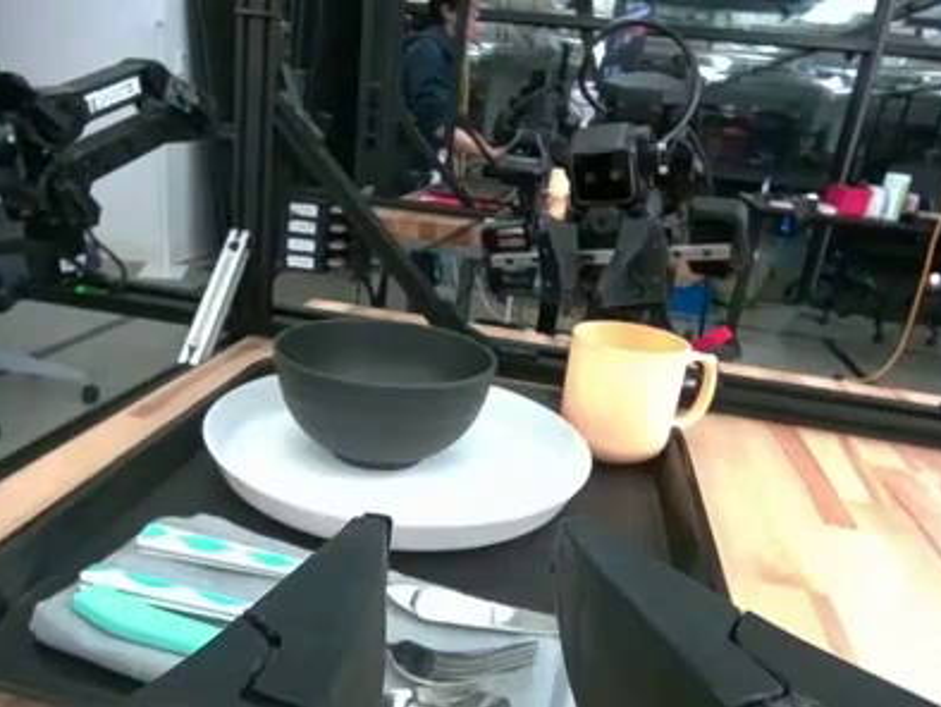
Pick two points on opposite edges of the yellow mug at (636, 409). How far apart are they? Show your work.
Real size ≈ 10.3 cm
Edges: (629, 463), (648, 328)
Size in the image = √((648 − 629)² + (463 − 328)²) = 136 px
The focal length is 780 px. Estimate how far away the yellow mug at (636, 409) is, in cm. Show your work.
Distance = focal length × real size ÷ size in the image = 780 × 10.3 ÷ 136 = 59.1 cm
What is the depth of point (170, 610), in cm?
34.8
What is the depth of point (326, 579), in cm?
8.5
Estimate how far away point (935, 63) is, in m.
3.71
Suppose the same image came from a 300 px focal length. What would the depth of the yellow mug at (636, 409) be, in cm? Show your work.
Distance = focal length × real size ÷ size in the image = 300 × 10.3 ÷ 136 = 22.7 cm
